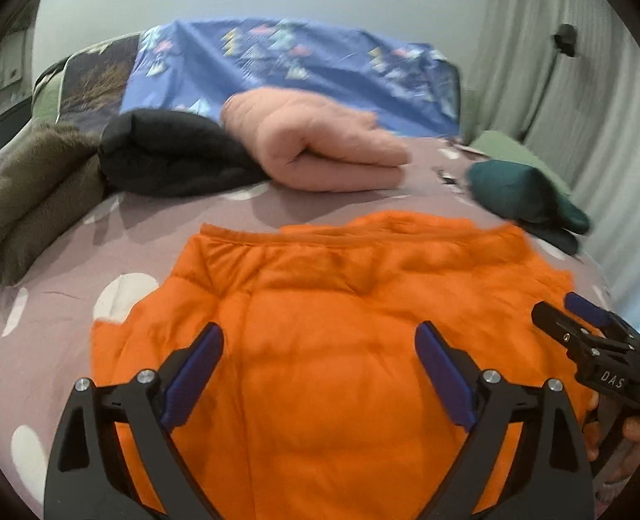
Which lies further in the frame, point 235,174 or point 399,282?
point 235,174

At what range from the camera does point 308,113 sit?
0.816 feet

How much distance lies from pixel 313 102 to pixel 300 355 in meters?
0.296

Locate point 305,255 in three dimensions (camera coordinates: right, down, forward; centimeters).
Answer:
(-0.9, -0.3, 16.3)

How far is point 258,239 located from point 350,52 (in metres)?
1.052

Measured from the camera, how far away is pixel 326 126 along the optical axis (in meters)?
0.257

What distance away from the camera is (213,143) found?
0.845 feet

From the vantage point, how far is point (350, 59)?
79.6cm

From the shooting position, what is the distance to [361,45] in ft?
2.549

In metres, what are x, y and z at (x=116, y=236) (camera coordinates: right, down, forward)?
(-0.220, -0.024, 0.209)

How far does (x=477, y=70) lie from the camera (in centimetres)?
99.6

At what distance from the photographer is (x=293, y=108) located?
25.2 centimetres

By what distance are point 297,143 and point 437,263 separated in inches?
7.29

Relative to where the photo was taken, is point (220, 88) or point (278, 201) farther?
point (220, 88)

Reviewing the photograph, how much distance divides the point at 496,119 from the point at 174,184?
1546 mm

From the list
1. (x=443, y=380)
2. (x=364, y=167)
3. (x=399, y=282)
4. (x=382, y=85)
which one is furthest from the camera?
(x=382, y=85)

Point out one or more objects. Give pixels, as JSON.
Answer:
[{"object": "bed", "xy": [62, 322]}]

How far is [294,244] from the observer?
169 millimetres
